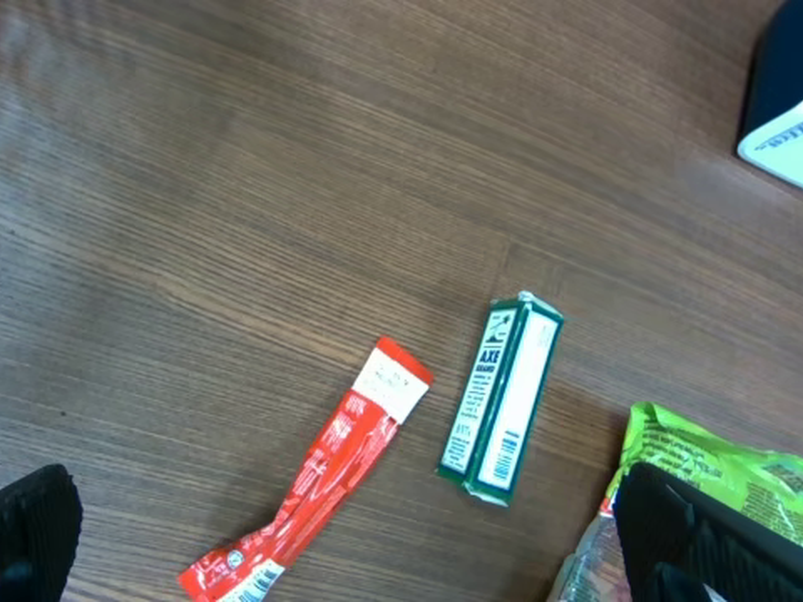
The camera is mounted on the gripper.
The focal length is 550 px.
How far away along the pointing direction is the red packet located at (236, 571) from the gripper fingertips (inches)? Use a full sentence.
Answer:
The along-axis distance from the fingertips to the red packet located at (236, 571) works out to 4 inches.
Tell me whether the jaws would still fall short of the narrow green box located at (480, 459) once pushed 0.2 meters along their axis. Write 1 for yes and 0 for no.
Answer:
0
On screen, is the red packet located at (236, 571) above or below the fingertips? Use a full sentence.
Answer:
In the photo, the red packet located at (236, 571) is below the fingertips.
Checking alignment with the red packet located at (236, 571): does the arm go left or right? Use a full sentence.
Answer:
Compared with the jaws, the red packet located at (236, 571) is off to the left.
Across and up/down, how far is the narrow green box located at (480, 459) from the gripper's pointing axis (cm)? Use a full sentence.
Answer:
The sideways and vertical offset from the gripper's axis to the narrow green box located at (480, 459) is 6 centimeters to the right and 10 centimeters down.
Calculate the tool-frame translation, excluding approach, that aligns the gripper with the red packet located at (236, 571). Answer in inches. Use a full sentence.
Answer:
The in-plane displacement from the gripper axis to the red packet located at (236, 571) amounts to 2 inches to the left and 5 inches down.
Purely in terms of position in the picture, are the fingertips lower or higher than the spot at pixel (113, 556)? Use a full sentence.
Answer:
In the picture, the fingertips appear higher than the spot at pixel (113, 556).
